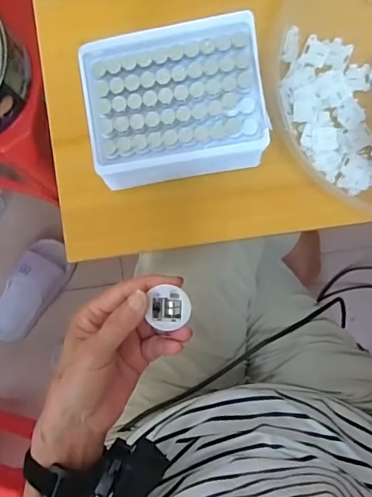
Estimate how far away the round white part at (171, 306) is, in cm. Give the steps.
Edges: (167, 284), (167, 333)
True size ≈ 3.4 cm
Size in the image = 333 − 284 = 49 px
Focal length ≈ 480 px
Depth = focal length × true size ÷ size in the image = 480 × 3.4 ÷ 49 = 33.3 cm
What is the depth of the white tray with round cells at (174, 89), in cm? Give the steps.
Edges: (86, 116), (262, 86)
True size ≈ 14.1 cm
Size in the image = √((262 − 86)² + (116 − 86)²) = 179 px
Depth = focal length × true size ÷ size in the image = 480 × 14.1 ÷ 179 = 37.8 cm
